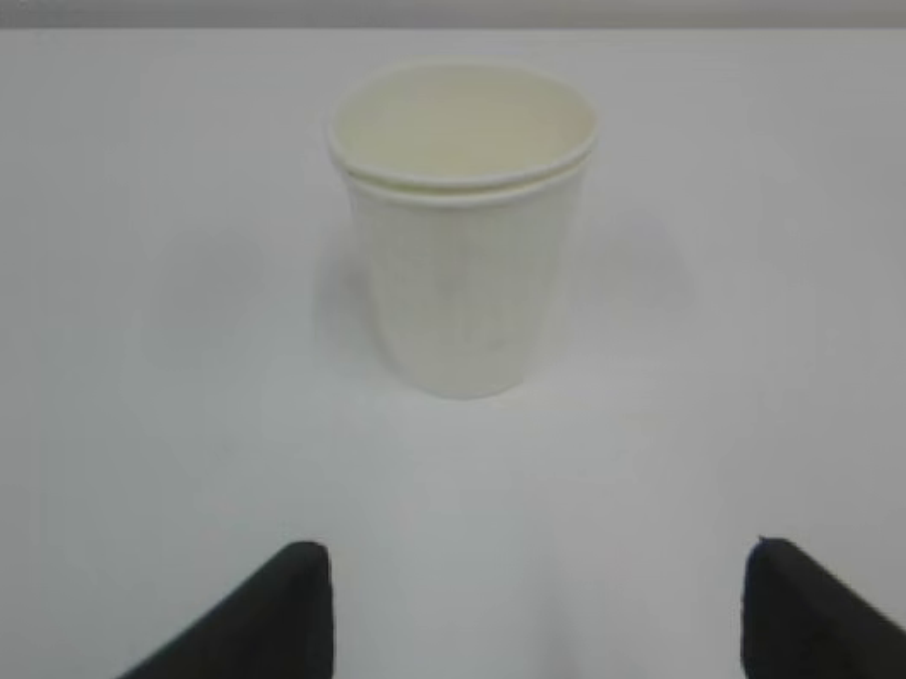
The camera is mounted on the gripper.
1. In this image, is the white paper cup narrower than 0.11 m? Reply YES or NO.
YES.
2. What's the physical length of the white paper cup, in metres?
0.095
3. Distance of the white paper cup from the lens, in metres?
0.268
